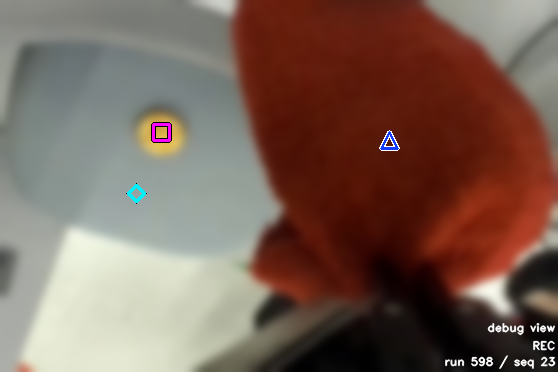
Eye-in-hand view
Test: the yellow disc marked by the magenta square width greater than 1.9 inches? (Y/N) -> Y
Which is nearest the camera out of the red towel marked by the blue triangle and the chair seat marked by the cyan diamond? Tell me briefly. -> The red towel, I think.
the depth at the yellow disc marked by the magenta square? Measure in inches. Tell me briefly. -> Roughly 31.2 inches from the viewpoint.
